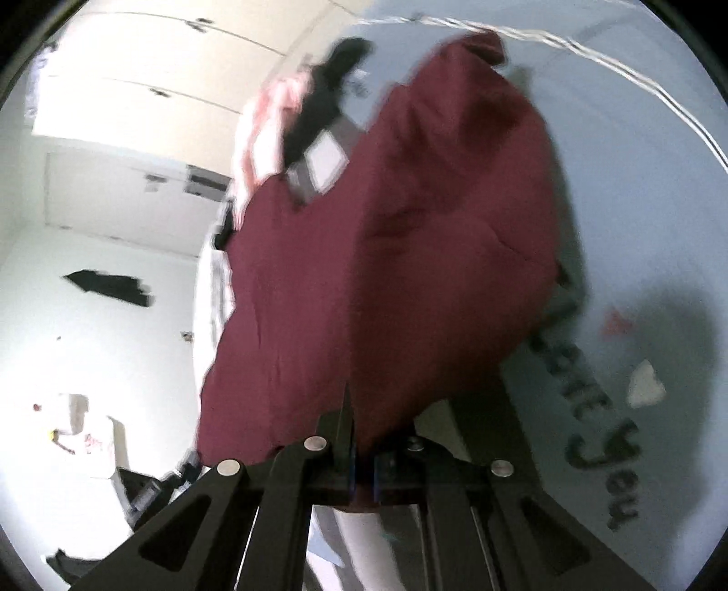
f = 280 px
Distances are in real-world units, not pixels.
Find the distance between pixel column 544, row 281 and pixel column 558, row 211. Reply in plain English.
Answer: The segment joining pixel column 544, row 281 and pixel column 558, row 211 has a length of 5.9 cm.
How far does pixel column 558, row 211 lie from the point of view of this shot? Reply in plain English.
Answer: The image puts pixel column 558, row 211 at a depth of 13.2 cm.
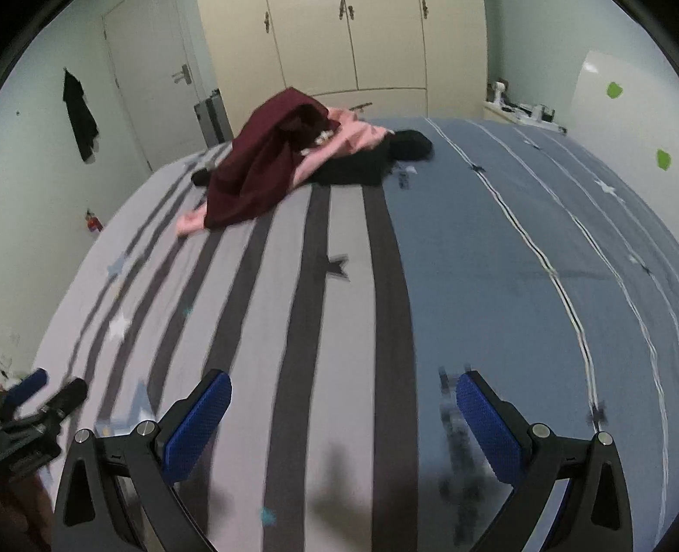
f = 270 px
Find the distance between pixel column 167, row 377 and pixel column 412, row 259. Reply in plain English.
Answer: The segment joining pixel column 167, row 377 and pixel column 412, row 259 has a length of 38.4 cm.
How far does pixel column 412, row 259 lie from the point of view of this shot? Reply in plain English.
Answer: The image puts pixel column 412, row 259 at a depth of 37.5 cm.
